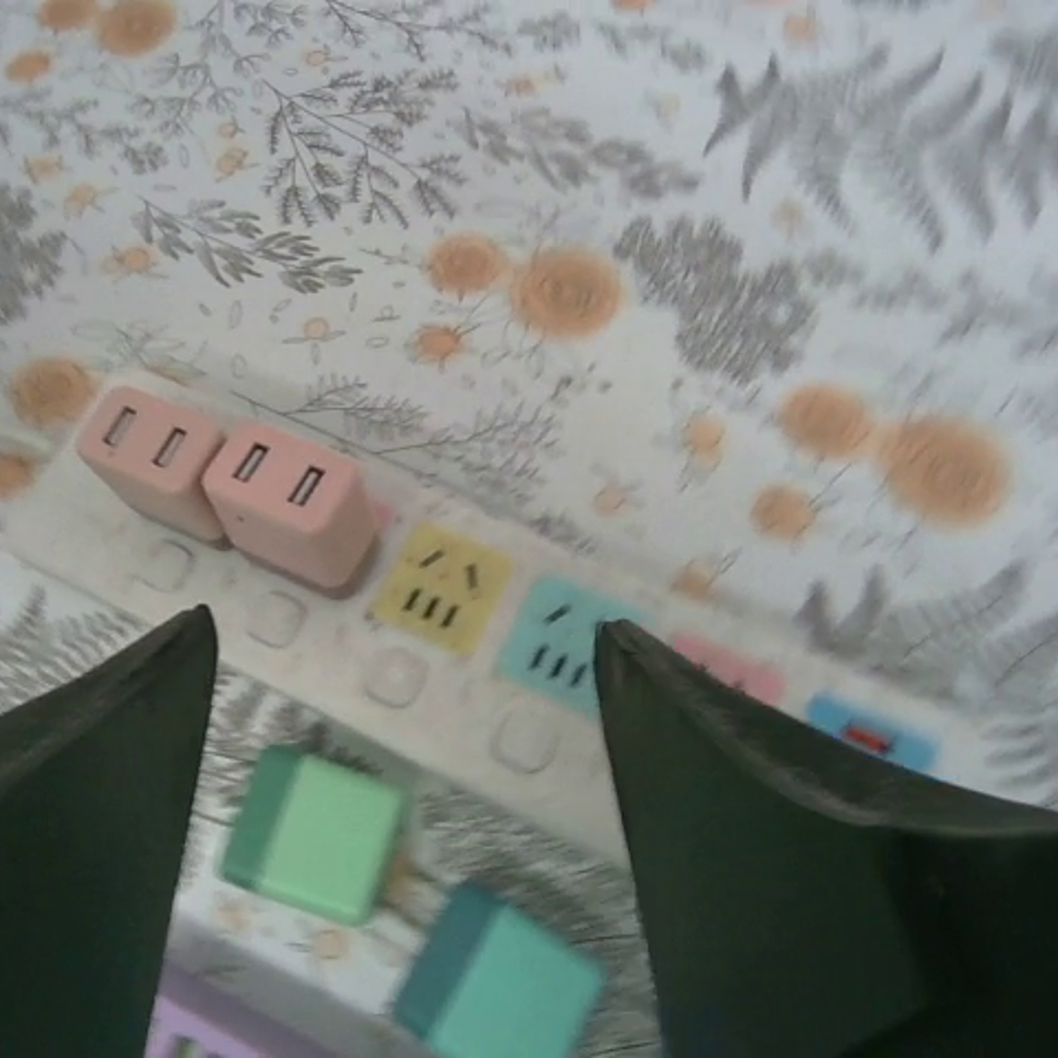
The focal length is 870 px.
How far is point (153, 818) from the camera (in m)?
0.12
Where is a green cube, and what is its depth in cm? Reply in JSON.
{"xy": [311, 834], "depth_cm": 24.7}
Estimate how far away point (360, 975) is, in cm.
25.6
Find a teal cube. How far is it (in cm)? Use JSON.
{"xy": [497, 979], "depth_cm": 22.8}
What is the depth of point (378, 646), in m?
0.26
